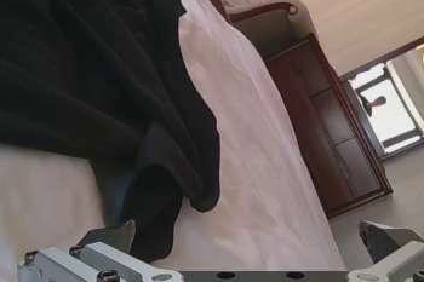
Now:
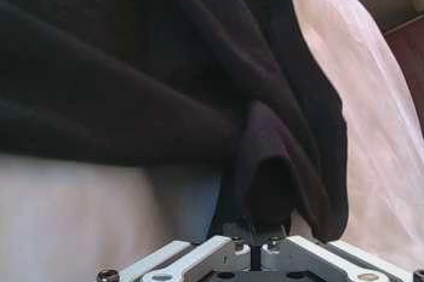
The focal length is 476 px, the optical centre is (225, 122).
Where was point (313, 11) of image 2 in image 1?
[198, 49]
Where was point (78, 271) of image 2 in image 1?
[60, 213]
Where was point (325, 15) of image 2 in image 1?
[209, 50]
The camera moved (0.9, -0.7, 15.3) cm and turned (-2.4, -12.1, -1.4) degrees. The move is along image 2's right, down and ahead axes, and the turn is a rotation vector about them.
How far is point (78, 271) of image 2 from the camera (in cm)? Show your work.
Same point in image 1: (60, 213)
Lens distortion: small
With the camera's turn undone = (60, 213) rotated by (2.4, 12.1, 1.4) degrees = (165, 186)
Shift in x = 165 - 78 = 87 px
Pixels from centre = 165 - 225 = -60 px
Depth = (focal length × move right - pixels from centre × move ahead) / shift = (476 × 0.9 - (-60) × 15.3) / 87 = (428.4 - (-918)) / 87 = 1346.4 / 87 = 15.5 cm
